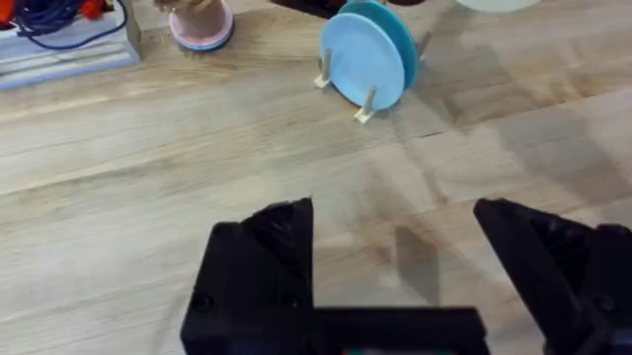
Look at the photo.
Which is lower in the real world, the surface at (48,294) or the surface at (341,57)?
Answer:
The surface at (48,294)
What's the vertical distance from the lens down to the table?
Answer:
Around 41.1 centimetres
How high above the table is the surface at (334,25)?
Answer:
Around 8.7 centimetres
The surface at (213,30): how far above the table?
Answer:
Around 2.2 centimetres
